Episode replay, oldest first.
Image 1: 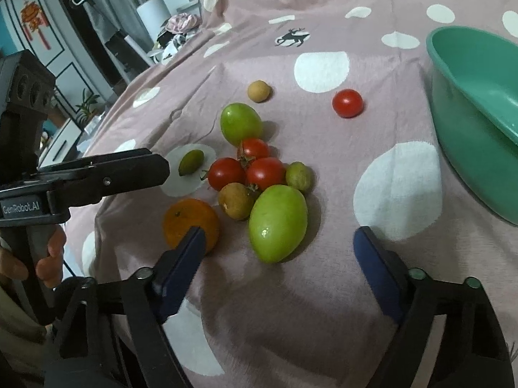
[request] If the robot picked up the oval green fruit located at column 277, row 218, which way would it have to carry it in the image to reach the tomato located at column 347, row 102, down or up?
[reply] up
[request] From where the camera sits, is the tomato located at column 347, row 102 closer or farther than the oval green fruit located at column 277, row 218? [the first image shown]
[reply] farther
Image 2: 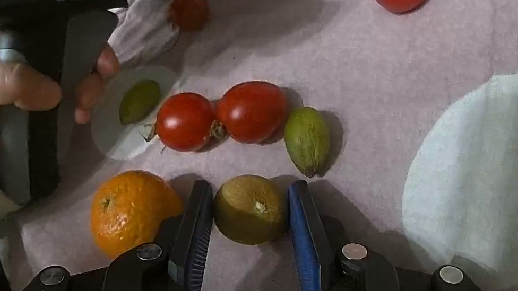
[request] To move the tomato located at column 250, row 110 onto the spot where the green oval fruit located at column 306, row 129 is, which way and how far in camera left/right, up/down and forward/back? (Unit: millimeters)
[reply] right 22 mm, then down 7 mm, then back 11 mm
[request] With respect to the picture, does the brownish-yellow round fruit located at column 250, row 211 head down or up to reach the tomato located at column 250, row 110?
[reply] up
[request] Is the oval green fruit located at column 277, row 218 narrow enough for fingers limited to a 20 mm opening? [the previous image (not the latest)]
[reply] no
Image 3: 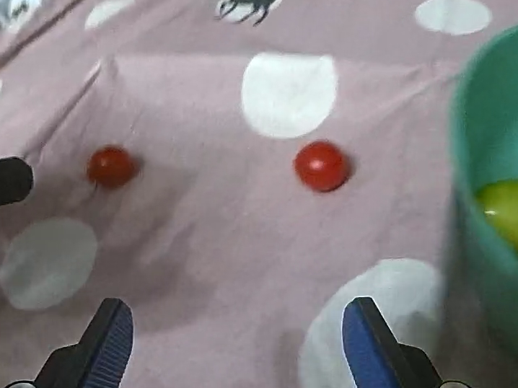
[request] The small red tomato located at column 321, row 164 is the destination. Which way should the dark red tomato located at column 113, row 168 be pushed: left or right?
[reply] right
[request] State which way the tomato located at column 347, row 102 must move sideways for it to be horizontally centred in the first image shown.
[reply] left
